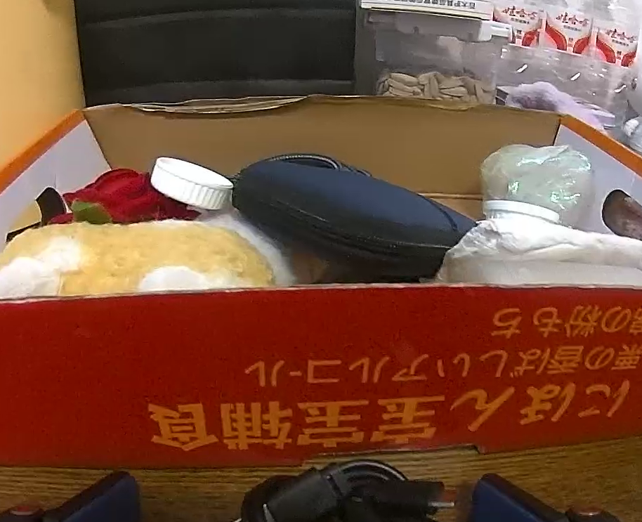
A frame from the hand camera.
I want to know how far the surface at (x=95, y=116) is from the camera.
Answer:
30.6 centimeters.
Looking at this photo, what's the depth of the surface at (x=36, y=81)?
Answer:
28.5 centimeters.
depth from camera for the surface at (x=210, y=258)
Answer:
14.5 centimeters.
How far away from the viewer does the surface at (x=318, y=138) sit?
Answer:
33.0 centimeters.
Estimate how far from the lens the surface at (x=149, y=257) is.
Answer:
14.4 centimeters.
Tell me the distance from the viewpoint to the surface at (x=30, y=202).
Answer:
22.2 centimeters.
How far does the surface at (x=0, y=97) lie from the point of view of this shot?
Answer:
27.0 centimeters.
how far away is the surface at (x=0, y=97) from the surface at (x=318, y=138)
Answer:
20.4 centimeters.
